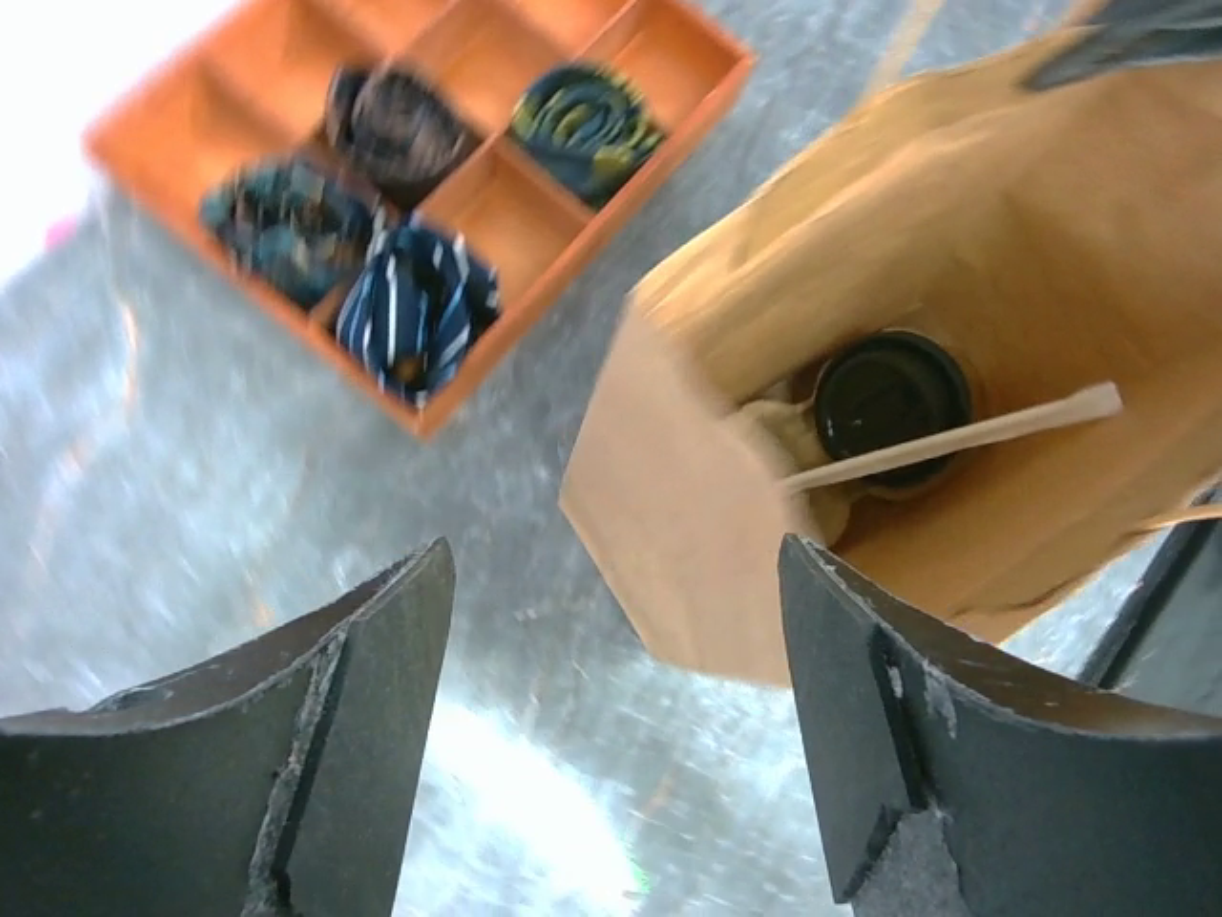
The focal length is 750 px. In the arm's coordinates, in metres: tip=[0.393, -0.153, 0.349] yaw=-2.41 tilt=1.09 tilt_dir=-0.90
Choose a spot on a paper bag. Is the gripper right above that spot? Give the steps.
Paper bag: at (1037, 230)
Spot straight below the gripper: (558, 599)
Offset right in the picture ≈ 0.224 m
Offset up in the picture ≈ 0.172 m
Picture right, in the arm's axes = (cos(yaw), sin(yaw)) = (cos(-2.41), sin(-2.41)) = (-0.744, -0.668)
Picture up, in the arm's axes = (-sin(yaw), cos(yaw)) = (0.668, -0.744)
Move = offset right * picture right + offset up * picture up = 0.224 * (-0.744, -0.668) + 0.172 * (0.668, -0.744) = (-0.052, -0.278) m
Target = tip + move = (0.393, -0.153) + (-0.052, -0.278) = (0.341, -0.431) m
Length of the move = sqrt((-0.052)^2 + (-0.278)^2) = 0.283 m
Lined up (within 0.02 m)? 0.283 >= 0.02, so no
